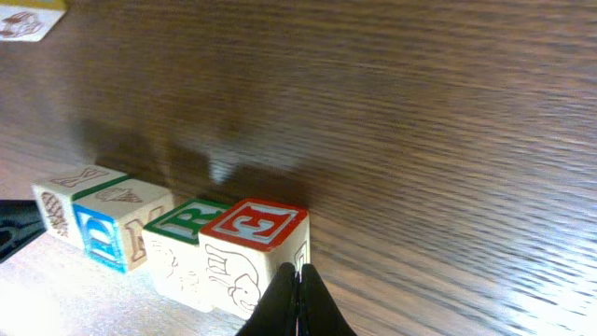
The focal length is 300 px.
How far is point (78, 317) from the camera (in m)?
0.252
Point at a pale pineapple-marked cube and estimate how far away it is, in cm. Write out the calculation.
Location: (171, 233)
Opposite edges: (172, 299), (188, 202)
Span in the image = sqrt((188 - 172)**2 + (299 - 202)**2) = 98 px
Physical span ~ 3.9 cm
Depth = focal length * physical span / span in the image = 300 * 3.9 / 98 = 11.9 cm
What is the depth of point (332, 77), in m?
0.095
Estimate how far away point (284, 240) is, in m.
0.096
